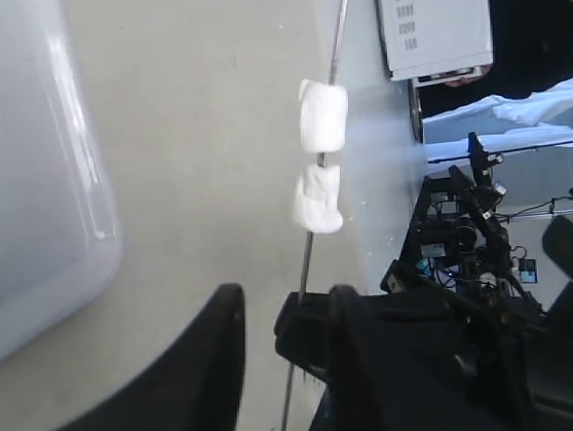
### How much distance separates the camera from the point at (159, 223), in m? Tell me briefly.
The depth of the point at (159, 223) is 0.338 m.

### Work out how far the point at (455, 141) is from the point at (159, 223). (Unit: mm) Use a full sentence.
The actual distance between the point at (455, 141) and the point at (159, 223) is close to 3557 mm.

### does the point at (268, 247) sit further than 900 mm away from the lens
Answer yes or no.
No.

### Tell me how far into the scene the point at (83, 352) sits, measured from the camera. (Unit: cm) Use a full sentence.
The camera sees the point at (83, 352) at a depth of 26.5 cm.

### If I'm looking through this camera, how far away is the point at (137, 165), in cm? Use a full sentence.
From the viewpoint of this photo, the point at (137, 165) is 32.1 cm away.

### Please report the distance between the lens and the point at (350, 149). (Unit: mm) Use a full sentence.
The point at (350, 149) appears at a camera distance of 864 mm.

